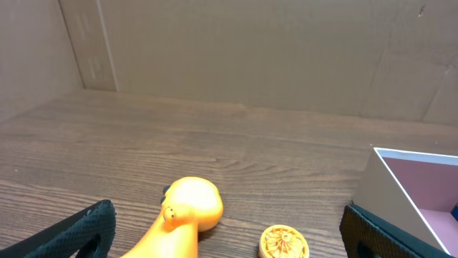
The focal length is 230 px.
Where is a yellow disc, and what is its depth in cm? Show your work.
Pixel: (282, 241)
Endpoints: (260, 241), (305, 241)
Size in pixels = 305 - 260 = 45 px
Actual size ≈ 5.0 cm
Distance from the camera = focal length × actual size / size in pixels = 230 × 5.0 / 45 = 25.6 cm
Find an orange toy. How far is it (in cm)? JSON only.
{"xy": [191, 210], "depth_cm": 23.3}
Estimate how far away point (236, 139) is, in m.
0.470
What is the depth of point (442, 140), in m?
0.499
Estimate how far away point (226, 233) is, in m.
0.282
